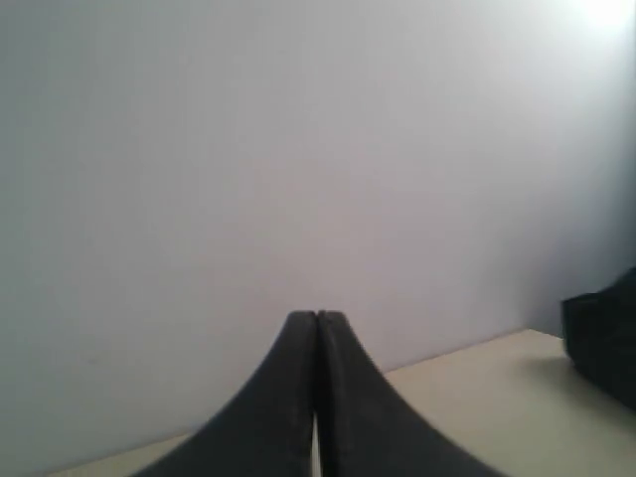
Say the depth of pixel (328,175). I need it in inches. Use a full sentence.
The distance from the camera to pixel (328,175) is 29.8 inches.
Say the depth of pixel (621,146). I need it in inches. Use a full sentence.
The distance from the camera to pixel (621,146) is 46.6 inches.
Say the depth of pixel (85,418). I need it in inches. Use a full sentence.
The distance from the camera to pixel (85,418) is 24.0 inches.
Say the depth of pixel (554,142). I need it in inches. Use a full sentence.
The distance from the camera to pixel (554,142) is 41.2 inches.
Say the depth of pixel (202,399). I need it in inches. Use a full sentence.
The distance from the camera to pixel (202,399) is 27.0 inches.
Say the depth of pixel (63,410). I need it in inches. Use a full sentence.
The distance from the camera to pixel (63,410) is 23.4 inches.
